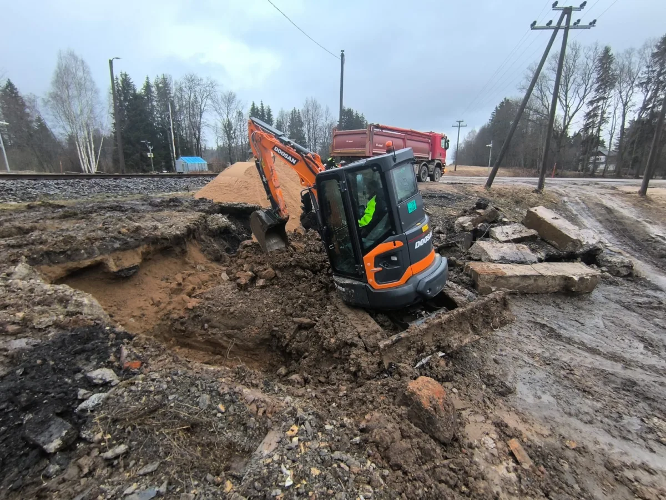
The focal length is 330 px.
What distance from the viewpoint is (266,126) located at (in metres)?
5.72

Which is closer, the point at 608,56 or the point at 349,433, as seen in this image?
the point at 349,433

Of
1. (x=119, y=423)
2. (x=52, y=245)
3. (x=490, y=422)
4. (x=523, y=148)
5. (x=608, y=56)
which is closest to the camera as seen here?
(x=119, y=423)

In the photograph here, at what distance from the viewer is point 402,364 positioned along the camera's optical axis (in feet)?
10.8

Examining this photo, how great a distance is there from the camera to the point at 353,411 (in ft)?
9.39

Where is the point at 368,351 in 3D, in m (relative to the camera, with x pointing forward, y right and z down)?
(3.56, 0.38, 1.08)

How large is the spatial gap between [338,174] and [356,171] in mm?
197

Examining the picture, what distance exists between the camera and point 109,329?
140 inches

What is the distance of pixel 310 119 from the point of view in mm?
63469

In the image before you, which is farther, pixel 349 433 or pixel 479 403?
pixel 479 403

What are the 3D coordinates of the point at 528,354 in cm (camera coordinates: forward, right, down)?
(399, 233, 124)

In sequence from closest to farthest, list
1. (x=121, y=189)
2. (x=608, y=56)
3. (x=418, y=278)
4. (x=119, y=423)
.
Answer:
(x=119, y=423) < (x=418, y=278) < (x=121, y=189) < (x=608, y=56)

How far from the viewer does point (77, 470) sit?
2.13 m

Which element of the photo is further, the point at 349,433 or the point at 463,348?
the point at 463,348

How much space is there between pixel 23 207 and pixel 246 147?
51.7 metres

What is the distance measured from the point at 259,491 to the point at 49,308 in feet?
10.2

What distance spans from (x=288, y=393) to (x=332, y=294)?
184cm

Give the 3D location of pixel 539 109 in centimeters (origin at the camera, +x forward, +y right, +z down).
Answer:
(4097, 2526, -1717)

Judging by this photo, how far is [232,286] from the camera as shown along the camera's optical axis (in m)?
5.18

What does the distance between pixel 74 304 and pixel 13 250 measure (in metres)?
1.78

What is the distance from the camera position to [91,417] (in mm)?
2465

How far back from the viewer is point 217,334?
4430mm

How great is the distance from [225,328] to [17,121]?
51612mm
